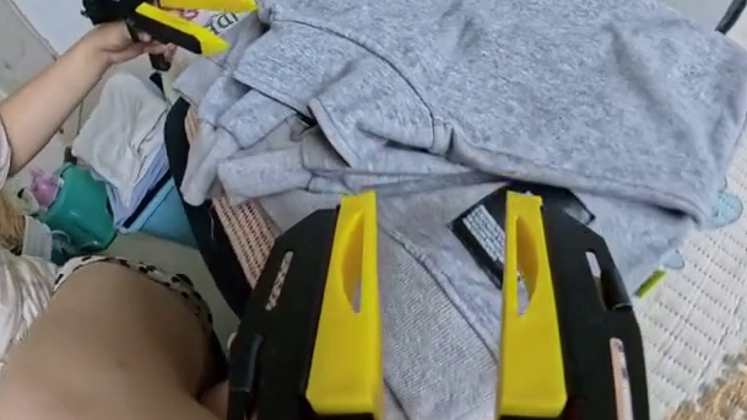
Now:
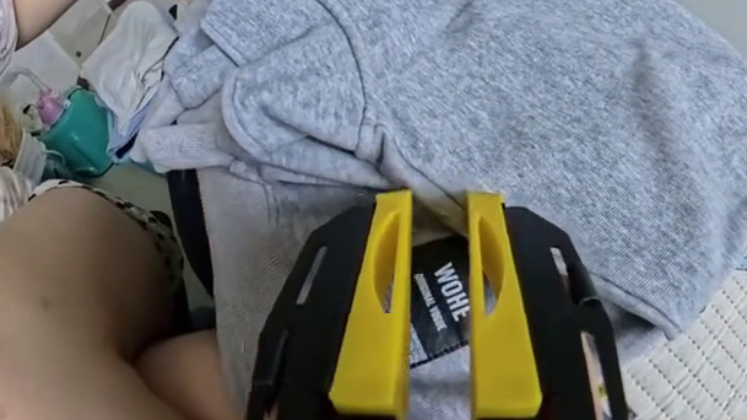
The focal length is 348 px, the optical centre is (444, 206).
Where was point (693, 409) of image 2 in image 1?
[691, 349]
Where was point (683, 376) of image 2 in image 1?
[677, 323]
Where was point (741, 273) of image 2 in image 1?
[712, 230]
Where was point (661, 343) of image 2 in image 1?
[653, 300]
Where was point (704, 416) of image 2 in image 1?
[703, 354]
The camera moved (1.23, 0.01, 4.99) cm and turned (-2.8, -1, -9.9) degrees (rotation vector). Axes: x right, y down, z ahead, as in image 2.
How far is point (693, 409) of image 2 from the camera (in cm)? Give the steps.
Match in image 1: (691, 349)
Lens distortion: too large to triangulate
Depth by eye ≈ 17.3 cm
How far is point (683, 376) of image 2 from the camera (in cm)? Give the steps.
Match in image 1: (677, 323)
Lens distortion: too large to triangulate
Depth by eye ≈ 18.4 cm
